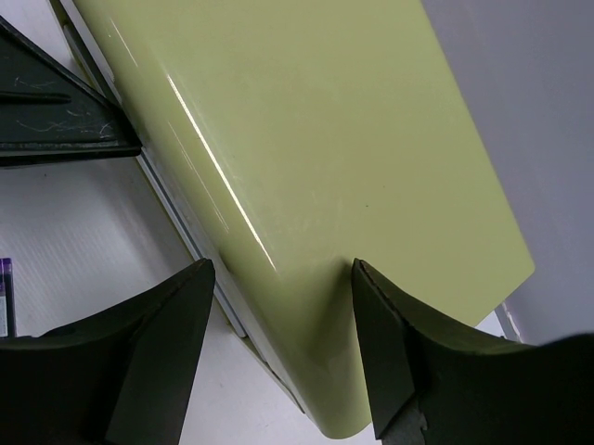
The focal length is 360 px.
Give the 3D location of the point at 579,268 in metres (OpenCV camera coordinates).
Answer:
(0.290, 0.042, 0.369)

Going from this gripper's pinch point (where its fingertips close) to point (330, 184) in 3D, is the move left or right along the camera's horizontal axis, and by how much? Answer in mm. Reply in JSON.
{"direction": "right", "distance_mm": 20}

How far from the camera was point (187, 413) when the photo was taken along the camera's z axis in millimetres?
321

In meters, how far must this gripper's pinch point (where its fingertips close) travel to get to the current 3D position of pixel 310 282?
0.014

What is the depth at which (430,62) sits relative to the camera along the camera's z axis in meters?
0.170

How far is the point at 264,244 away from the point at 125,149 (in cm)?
9.4

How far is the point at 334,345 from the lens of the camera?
14.7 cm

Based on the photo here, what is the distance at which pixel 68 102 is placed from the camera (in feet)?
0.542

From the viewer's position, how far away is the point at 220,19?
13.6 cm

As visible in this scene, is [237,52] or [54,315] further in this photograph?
[54,315]

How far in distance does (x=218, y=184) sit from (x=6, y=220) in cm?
24.3

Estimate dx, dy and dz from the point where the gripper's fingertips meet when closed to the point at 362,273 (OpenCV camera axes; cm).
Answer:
(3.0, 0.0, -1.9)

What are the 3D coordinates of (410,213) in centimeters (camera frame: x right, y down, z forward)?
(5.1, -0.6, 16.2)

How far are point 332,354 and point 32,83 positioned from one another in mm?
173

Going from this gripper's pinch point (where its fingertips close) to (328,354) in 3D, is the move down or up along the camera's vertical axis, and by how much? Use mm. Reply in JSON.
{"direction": "down", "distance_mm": 35}

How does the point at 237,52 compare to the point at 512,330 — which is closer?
the point at 237,52

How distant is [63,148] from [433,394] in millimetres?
177

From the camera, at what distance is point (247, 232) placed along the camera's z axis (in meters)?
0.137

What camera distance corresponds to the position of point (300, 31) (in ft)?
0.481

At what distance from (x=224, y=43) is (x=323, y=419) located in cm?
15.4

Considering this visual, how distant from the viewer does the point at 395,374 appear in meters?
0.085

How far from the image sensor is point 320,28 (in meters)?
0.150

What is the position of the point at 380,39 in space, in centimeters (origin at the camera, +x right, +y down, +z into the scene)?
(3.7, -8.4, 16.0)

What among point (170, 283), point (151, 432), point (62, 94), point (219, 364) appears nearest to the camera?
point (151, 432)

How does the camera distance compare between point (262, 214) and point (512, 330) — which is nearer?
point (262, 214)

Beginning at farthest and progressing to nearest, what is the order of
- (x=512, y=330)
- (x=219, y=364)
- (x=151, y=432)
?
1. (x=512, y=330)
2. (x=219, y=364)
3. (x=151, y=432)

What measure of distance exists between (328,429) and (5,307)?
26.2cm
